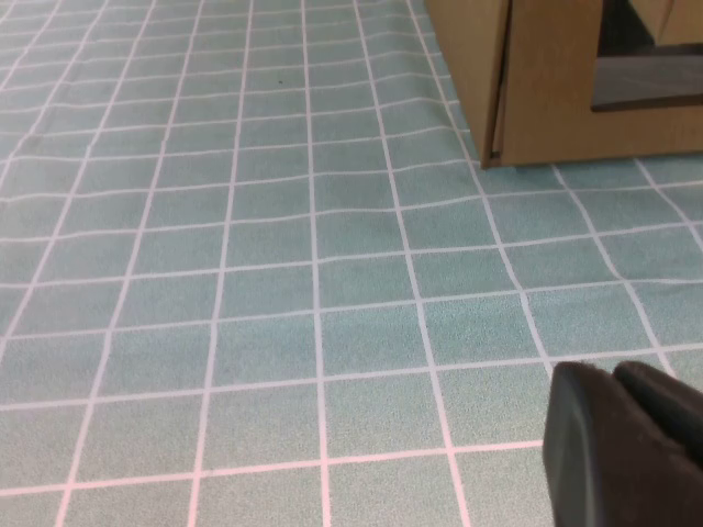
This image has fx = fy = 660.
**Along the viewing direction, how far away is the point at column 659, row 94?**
0.37 meters

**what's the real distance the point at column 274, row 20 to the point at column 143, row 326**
0.36 meters

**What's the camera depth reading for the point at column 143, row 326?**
0.31 meters

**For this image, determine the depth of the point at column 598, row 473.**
0.08 meters

